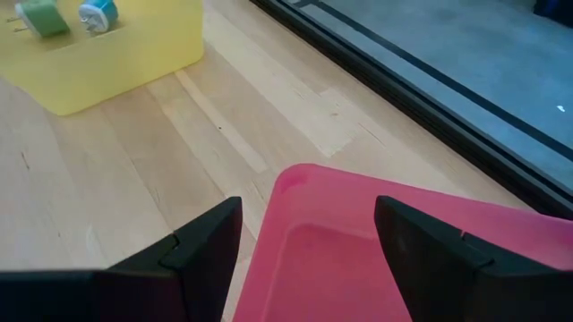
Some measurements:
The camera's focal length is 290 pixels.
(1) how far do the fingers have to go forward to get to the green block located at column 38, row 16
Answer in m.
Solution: 0.278 m more.
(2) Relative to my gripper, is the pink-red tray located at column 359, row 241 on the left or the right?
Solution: Pretty sure it's right.
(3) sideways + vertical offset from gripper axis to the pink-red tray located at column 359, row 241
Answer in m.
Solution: It's 0.045 m to the right and 0.080 m down.
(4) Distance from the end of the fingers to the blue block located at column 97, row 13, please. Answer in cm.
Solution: The gap is 38.5 cm.
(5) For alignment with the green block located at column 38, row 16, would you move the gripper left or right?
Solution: The answer is left.
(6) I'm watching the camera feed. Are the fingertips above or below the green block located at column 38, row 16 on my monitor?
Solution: The fingertips appear below the green block located at column 38, row 16 in the image.
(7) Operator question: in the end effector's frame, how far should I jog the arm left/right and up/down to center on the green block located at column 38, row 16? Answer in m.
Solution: The alignment correction needed for the green block located at column 38, row 16 in the gripper's own frame is 0.299 m to the left and 0.093 m up.
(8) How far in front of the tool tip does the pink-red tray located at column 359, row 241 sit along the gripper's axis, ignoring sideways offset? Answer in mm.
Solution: Approximately 88 mm.
